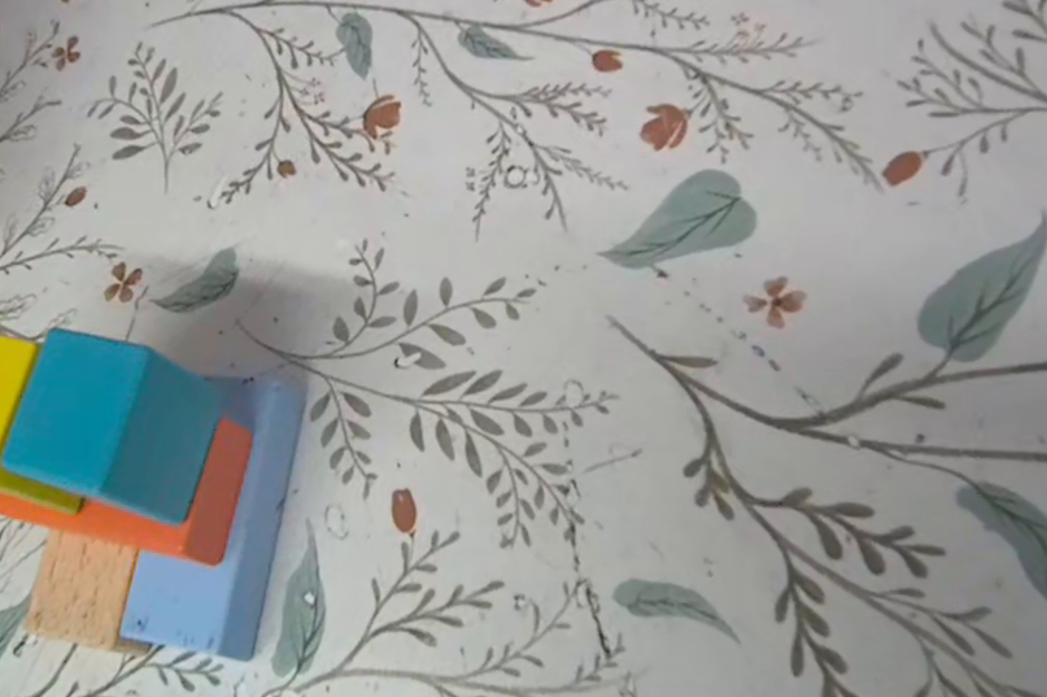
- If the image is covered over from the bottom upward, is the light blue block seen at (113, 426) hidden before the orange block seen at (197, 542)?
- No
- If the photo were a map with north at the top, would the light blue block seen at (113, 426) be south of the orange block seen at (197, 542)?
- No
